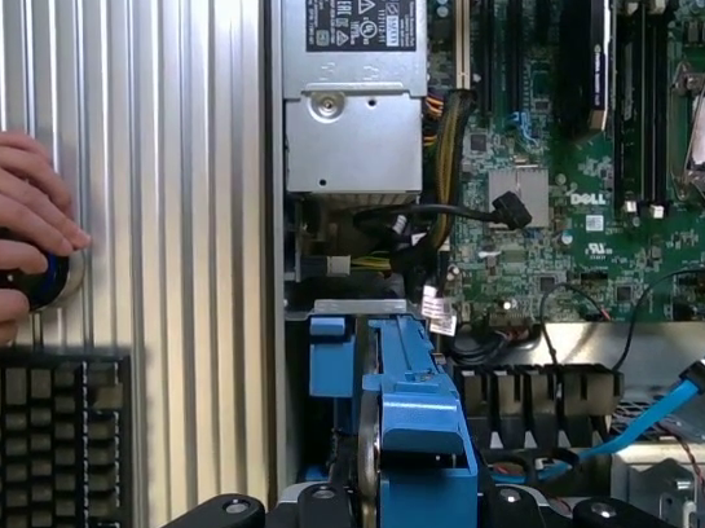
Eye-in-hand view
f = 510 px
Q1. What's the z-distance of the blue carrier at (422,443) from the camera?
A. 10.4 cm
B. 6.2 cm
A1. A

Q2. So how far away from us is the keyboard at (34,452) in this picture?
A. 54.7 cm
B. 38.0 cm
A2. B

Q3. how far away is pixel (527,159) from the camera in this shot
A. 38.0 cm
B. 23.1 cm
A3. A

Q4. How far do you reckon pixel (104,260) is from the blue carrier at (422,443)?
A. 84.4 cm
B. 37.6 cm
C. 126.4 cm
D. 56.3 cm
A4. B

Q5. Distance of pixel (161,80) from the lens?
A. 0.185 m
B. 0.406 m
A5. B

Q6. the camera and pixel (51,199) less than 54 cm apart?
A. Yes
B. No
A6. A

